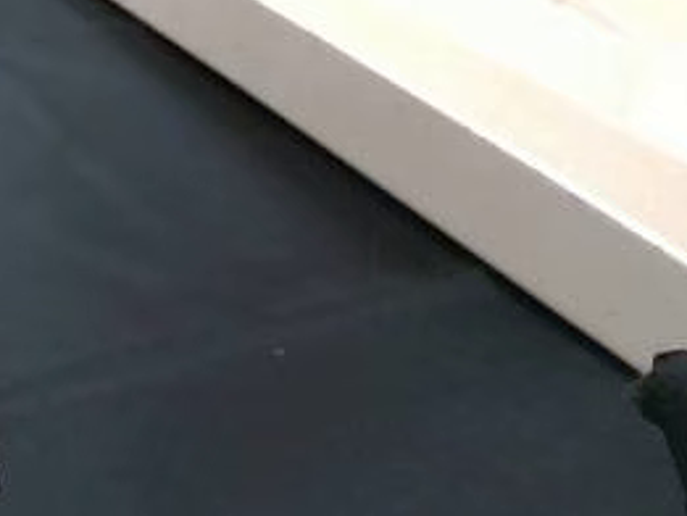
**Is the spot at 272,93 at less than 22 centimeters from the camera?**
No

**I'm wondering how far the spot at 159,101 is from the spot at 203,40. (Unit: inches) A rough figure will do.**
2 inches

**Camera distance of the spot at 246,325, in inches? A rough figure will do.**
The camera is 10 inches from the spot at 246,325.

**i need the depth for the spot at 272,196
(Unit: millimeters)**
The spot at 272,196 sits about 318 millimeters away.

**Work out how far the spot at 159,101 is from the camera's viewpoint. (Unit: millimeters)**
I'd say 360 millimeters.

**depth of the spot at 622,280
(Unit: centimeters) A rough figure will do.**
It's about 28 centimeters away.

